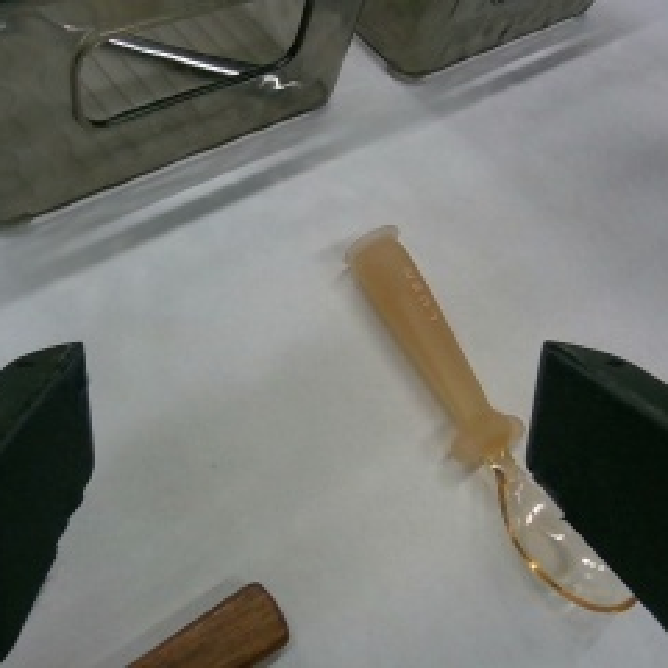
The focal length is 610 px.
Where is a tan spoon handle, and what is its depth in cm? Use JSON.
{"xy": [393, 285], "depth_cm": 19.6}
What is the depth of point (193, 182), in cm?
21.9
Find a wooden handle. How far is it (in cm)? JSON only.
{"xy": [237, 633], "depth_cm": 14.3}
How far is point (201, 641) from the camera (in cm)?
14.0
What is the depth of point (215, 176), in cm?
22.2
